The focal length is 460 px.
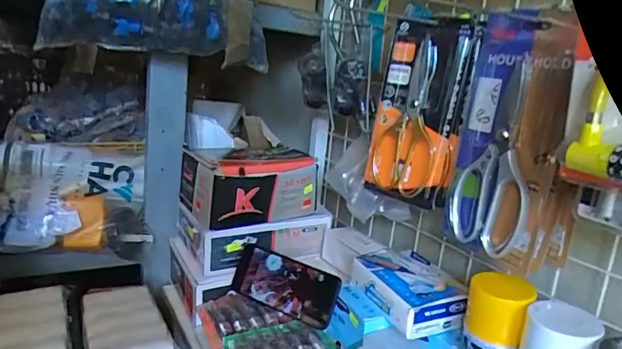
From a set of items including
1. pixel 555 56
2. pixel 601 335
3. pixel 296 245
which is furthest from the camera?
pixel 296 245

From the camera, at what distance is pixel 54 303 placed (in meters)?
0.611

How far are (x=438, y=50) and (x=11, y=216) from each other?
26.19 inches

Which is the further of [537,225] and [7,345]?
[7,345]

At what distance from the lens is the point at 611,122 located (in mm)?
336

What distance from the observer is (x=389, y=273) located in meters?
0.609

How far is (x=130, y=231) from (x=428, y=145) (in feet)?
1.674

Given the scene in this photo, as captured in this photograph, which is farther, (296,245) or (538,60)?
(296,245)

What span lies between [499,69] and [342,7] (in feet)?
1.360

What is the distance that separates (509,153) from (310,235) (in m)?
0.371

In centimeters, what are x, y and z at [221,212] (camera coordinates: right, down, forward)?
(-12.9, 5.5, 66.5)

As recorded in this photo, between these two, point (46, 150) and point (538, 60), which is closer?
point (538, 60)

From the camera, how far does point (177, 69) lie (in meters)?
0.787

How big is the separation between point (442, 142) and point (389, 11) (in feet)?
0.899

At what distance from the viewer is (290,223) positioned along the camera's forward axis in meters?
0.739

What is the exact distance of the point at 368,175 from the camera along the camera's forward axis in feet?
2.137

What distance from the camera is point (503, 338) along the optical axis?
0.465 metres

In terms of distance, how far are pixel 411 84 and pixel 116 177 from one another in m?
0.519

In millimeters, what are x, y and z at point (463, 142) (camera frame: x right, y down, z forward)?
(183, -39, 554)

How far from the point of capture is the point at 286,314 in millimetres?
646

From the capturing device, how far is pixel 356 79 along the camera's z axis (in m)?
0.689

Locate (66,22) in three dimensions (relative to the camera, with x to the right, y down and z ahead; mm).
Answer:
(-346, -215, 654)

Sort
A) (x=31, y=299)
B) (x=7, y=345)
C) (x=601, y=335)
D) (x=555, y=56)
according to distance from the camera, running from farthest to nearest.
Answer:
(x=31, y=299), (x=7, y=345), (x=555, y=56), (x=601, y=335)
